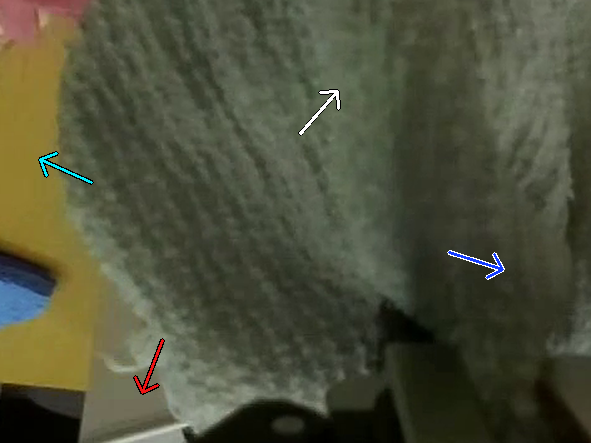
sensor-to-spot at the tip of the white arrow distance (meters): 0.138
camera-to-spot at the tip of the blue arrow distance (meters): 0.132
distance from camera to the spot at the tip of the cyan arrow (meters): 0.508
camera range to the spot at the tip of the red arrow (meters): 0.456
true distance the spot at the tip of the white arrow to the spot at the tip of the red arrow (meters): 0.345
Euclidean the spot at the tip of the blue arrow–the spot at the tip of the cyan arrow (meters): 0.416
